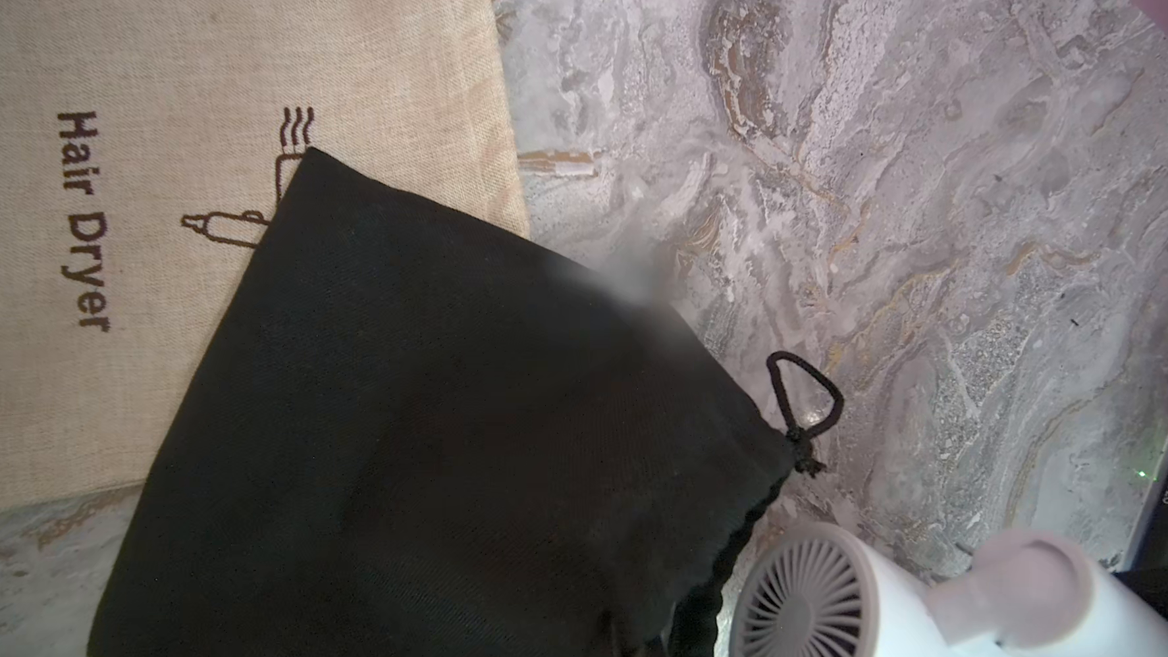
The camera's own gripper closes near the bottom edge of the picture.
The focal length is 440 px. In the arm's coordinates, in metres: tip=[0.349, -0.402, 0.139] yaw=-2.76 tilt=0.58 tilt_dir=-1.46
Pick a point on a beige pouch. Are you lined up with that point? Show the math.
Beige pouch: at (168, 100)
Spot straight below the gripper: (584, 515)
Offset right in the picture ≈ -0.184 m
Offset up in the picture ≈ 0.174 m
Picture right, in the arm's axes = (cos(yaw), sin(yaw)) = (cos(-2.76), sin(-2.76)) = (-0.928, -0.372)
Picture up, in the arm's axes = (-sin(yaw), cos(yaw)) = (0.372, -0.928)
Move = offset right · picture right + offset up · picture up = -0.184 · (-0.928, -0.372) + 0.174 · (0.372, -0.928) = (0.235, -0.093) m
Goal = tip + move = (0.349, -0.402) + (0.235, -0.093) = (0.584, -0.495) m
Length of the move = √(0.235² + (-0.093)²) = 0.253 m
Lined up (within 0.02 m)? 0.253 ≥ 0.02, so no
